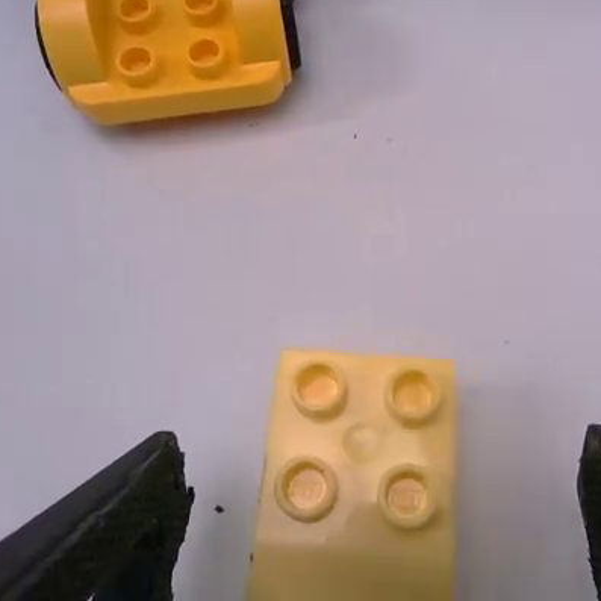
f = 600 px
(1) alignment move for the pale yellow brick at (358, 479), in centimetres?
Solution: Translate 0.4 cm to the left and 0.4 cm down.
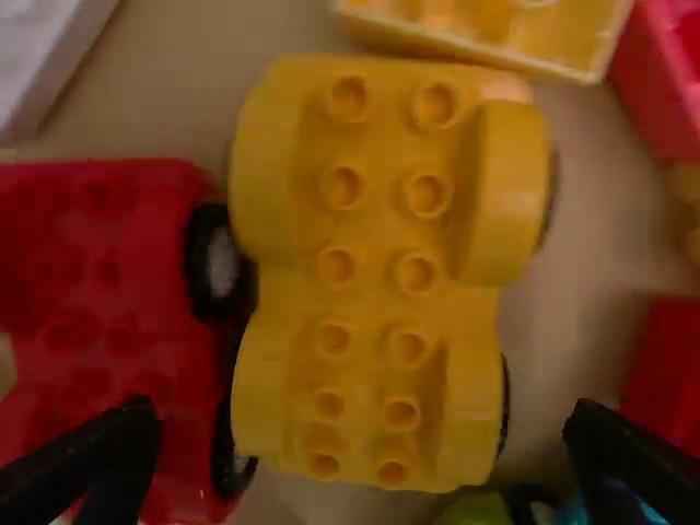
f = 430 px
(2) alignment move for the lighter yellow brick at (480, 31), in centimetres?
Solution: Translate 2.1 cm to the right and 7.7 cm up.
